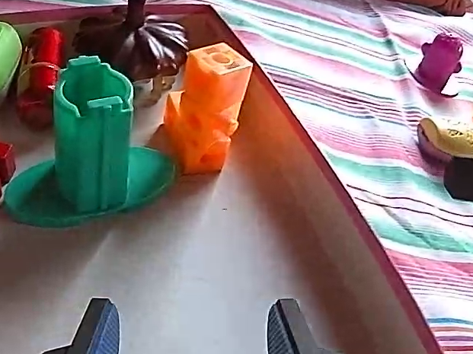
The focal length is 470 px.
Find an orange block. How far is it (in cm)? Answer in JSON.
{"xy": [207, 107], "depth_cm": 19.1}
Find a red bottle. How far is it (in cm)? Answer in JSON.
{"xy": [39, 69], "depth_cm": 21.9}
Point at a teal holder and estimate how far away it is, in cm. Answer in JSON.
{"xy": [93, 141], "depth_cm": 16.3}
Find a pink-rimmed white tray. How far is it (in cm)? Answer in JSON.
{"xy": [264, 103], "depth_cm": 23.6}
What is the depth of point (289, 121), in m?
0.218
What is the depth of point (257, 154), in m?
0.235
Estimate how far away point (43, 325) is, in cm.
15.8
